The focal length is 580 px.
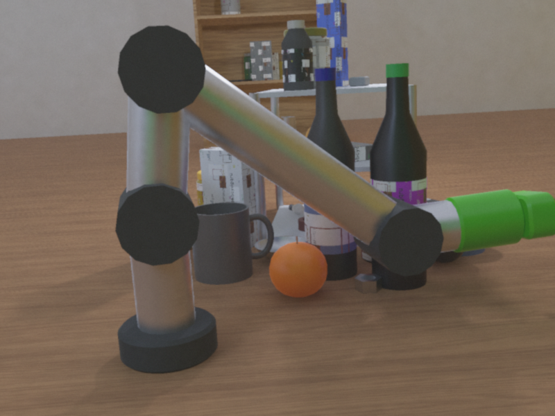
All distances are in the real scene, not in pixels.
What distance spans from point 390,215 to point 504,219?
0.463 ft

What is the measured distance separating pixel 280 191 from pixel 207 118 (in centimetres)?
74.4

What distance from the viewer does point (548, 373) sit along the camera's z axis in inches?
21.95

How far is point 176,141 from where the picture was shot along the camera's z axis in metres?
0.576

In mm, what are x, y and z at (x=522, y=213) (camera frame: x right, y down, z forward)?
(290, 6, 690)

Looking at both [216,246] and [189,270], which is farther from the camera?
[216,246]

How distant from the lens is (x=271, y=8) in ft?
9.085

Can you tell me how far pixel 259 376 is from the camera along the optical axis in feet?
1.908

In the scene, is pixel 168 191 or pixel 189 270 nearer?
pixel 168 191

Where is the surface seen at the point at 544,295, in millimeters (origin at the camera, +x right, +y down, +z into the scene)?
(344, 112, 750)

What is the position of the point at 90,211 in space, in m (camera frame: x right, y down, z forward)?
(-0.458, 0.008, 1.425)

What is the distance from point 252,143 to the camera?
0.599 meters

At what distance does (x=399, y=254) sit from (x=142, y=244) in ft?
0.949

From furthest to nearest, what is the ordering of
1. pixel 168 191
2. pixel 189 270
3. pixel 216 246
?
pixel 216 246, pixel 189 270, pixel 168 191

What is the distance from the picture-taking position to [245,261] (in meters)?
0.864

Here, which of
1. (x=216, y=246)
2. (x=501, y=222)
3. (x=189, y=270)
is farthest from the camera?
(x=216, y=246)

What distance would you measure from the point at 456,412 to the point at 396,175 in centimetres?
33.8

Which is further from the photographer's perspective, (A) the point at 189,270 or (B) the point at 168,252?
(A) the point at 189,270

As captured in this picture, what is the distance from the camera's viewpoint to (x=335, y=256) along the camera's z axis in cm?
83.6

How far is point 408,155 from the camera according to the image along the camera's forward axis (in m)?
0.753

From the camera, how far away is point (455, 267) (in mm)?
871

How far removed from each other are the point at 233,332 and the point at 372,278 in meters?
0.225

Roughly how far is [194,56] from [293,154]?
14.5 centimetres
